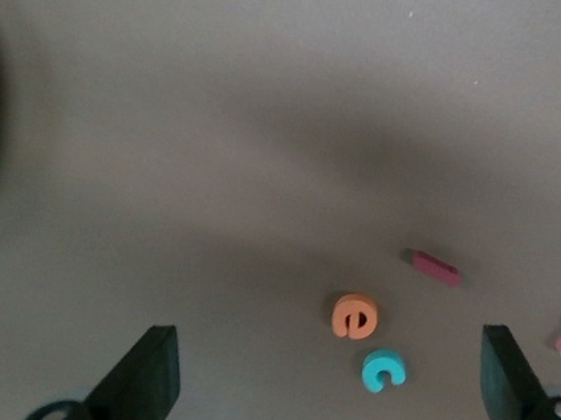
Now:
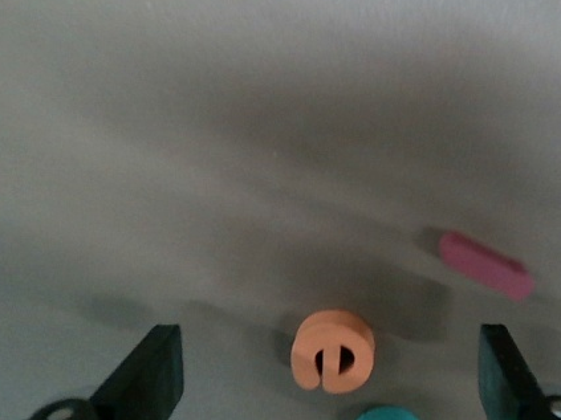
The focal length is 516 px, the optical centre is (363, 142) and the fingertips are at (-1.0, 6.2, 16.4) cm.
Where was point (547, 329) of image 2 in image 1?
[469, 306]
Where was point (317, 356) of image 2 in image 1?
[347, 318]
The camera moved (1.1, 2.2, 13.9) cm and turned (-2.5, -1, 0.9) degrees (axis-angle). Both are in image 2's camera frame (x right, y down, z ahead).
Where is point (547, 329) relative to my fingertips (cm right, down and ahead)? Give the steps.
Same point in image 1: (469, 306)
Lens distortion: small
Without the rotation = (469, 306) rotated by (2.5, 1, -0.9) degrees = (479, 280)
Disparity in x = 479 - 547 = -68 px
Pixels from centre = 479 - 363 = 116 px
Depth = (focal length × move right - pixels from centre × move ahead) / disparity = (516 × 1.1 - 116 × 13.9) / (-68) = (567.6 - 1612.4) / (-68) = -1044.8 / (-68) = 15.4 cm
Right of the camera = (x - centre x) × depth / focal length = (547 - 363) × 15.4 / 516 = 5.5 cm
Down from the camera = (y - centre y) × depth / focal length = (329 - 142) × 15.4 / 516 = 5.6 cm
From the fingertips = (right, down, depth) - fingertips = (5.5, 5.6, 15.4) - (-1.0, 6.2, 16.4) = (6.5, -0.6, -1.0) cm
Between the fingers? no
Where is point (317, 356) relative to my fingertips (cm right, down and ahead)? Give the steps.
Same point in image 1: (347, 318)
Lens distortion: small
Without the rotation = (347, 318) rotated by (2.5, 1, -0.9) degrees = (359, 293)
Disparity in y = 293 - 356 = -63 px
Pixels from centre = 293 - 142 = 151 px
Depth = (focal length × move down - pixels from centre × move ahead) / disparity = (516 × 2.2 - 151 × 13.9) / (-63) = (1135.2 - 2098.9) / (-63) = -963.7 / (-63) = 15.3 cm
Right of the camera = (x - centre x) × depth / focal length = (317 - 363) × 15.3 / 516 = -1.4 cm
Down from the camera = (y - centre y) × depth / focal length = (356 - 142) × 15.3 / 516 = 6.3 cm
From the fingertips = (right, down, depth) - fingertips = (-1.4, 6.3, 15.3) - (-1.0, 6.2, 16.4) = (-0.4, 0.1, -1.1) cm
Between the fingers? yes
